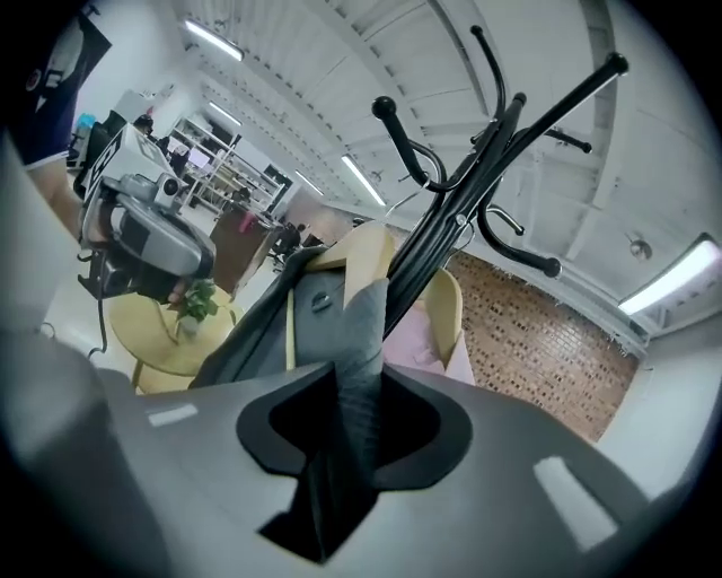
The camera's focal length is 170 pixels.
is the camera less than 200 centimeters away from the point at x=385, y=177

no

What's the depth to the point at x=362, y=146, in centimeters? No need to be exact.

approximately 239 centimeters

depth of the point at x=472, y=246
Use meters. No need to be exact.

approximately 2.36 meters

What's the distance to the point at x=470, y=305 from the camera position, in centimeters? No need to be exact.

approximately 210 centimeters

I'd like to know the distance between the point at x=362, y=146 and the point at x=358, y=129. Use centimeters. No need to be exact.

approximately 35 centimeters

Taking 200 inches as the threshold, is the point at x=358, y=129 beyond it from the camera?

no

